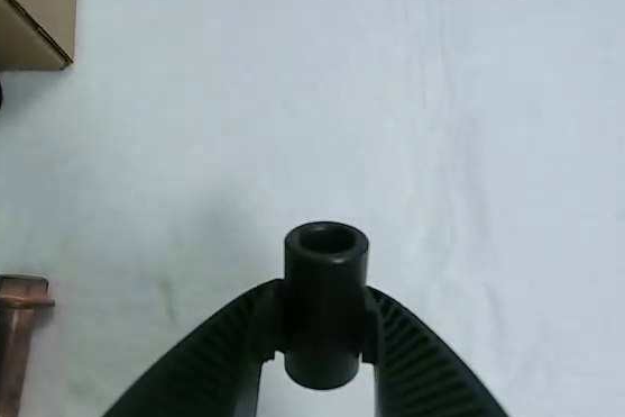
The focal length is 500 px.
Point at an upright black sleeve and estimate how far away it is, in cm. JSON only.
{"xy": [325, 282], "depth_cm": 11.7}
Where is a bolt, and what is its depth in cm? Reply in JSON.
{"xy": [9, 373], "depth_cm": 16.1}
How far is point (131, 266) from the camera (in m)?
0.172
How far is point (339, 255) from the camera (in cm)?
11.7
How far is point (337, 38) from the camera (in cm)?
18.7
